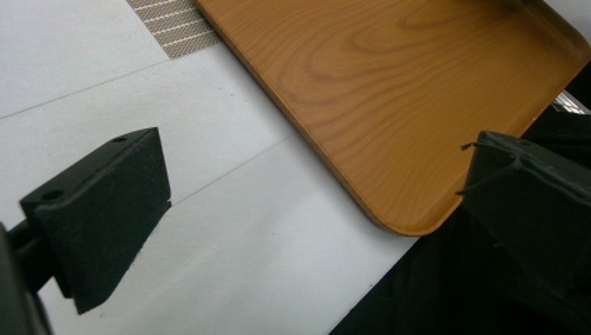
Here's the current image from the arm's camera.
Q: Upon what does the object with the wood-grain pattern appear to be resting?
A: A white, flat surface
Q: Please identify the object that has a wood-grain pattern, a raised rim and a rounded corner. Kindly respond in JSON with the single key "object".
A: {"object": "tray"}
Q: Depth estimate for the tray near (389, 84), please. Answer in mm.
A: 247
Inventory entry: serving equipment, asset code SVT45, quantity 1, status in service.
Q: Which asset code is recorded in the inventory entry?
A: SVT45
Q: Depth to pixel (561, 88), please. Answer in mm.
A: 301
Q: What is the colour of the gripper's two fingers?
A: Black
